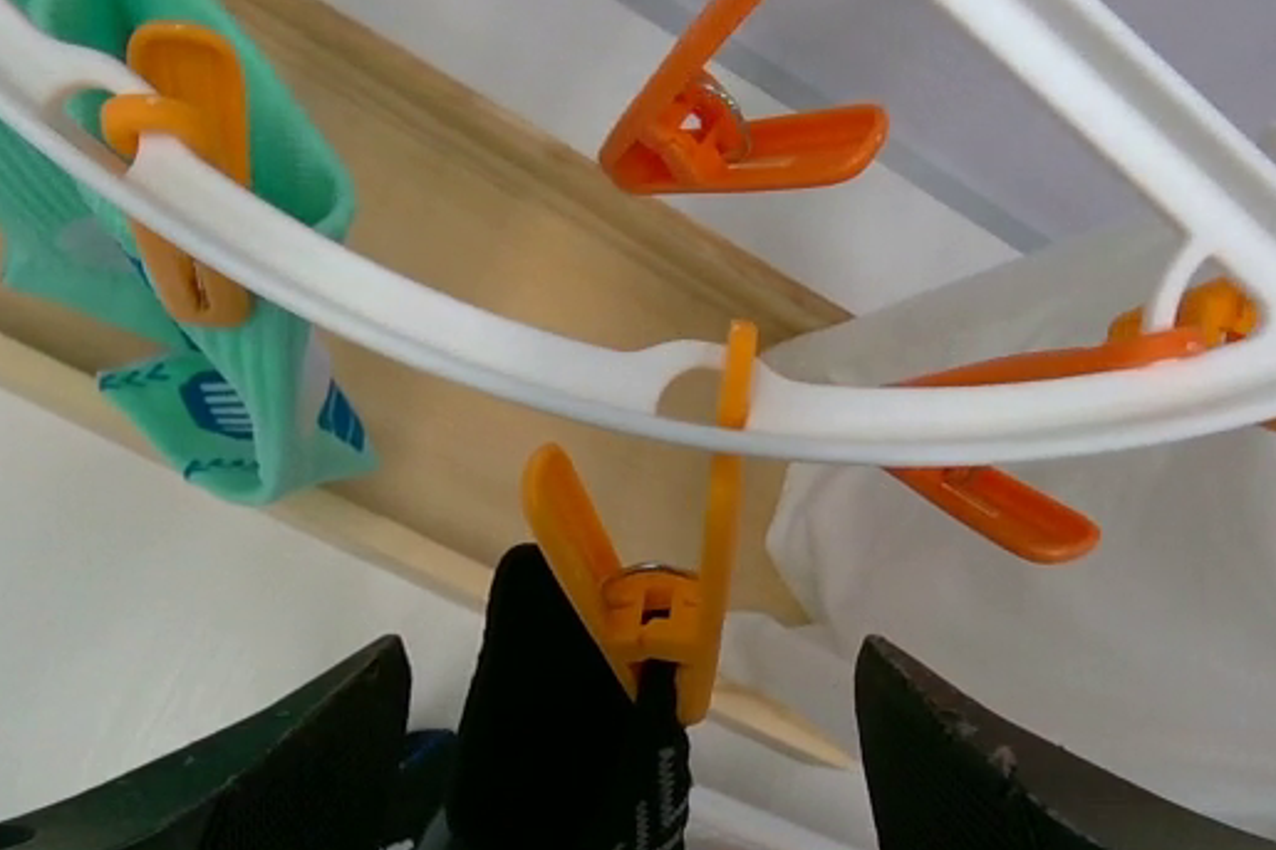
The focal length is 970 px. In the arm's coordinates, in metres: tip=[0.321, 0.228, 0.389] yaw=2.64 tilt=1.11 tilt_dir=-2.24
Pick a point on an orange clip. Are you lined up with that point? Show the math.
Orange clip: pixel (187, 63)
Where the gripper would land if lowered straight down: (621, 651)
Gap right in the image ≈ -0.066 m
Gap up in the image ≈ 0.069 m
Image right, in the arm's axes = (cos(yaw), sin(yaw)) = (cos(2.64), sin(2.64)) = (-0.877, 0.481)
Image up, in the arm's axes = (-sin(yaw), cos(yaw)) = (-0.481, -0.877)
Move = gap right × image right + gap up × image up = -0.066 × (-0.877, 0.481) + 0.069 × (-0.481, -0.877) = (0.025, -0.092) m
Target = tip + move = (0.321, 0.228) + (0.025, -0.092) = (0.346, 0.136) m
Distance to move = √(0.025² + (-0.092)²) = 0.095 m
Lined up (within 0.02 m)? 0.095 ≥ 0.02, so no
